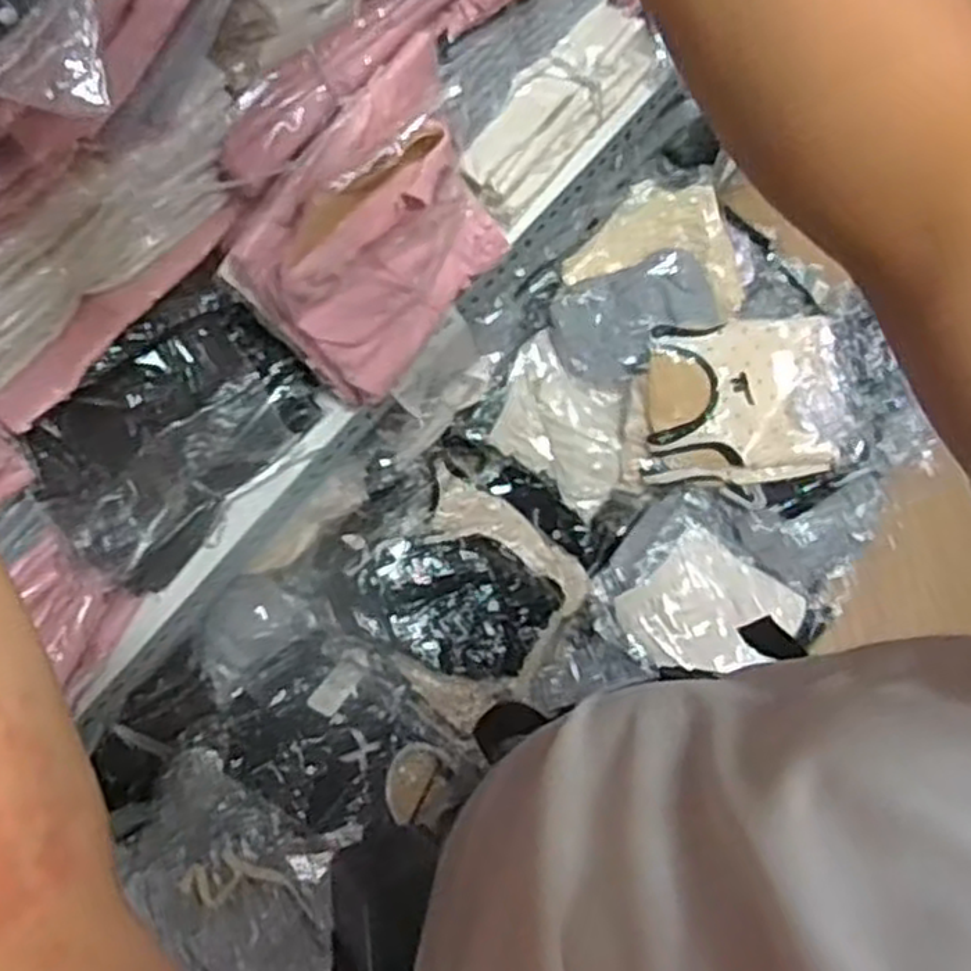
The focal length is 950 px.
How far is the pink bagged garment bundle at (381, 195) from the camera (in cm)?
77.4
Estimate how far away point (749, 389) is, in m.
1.27
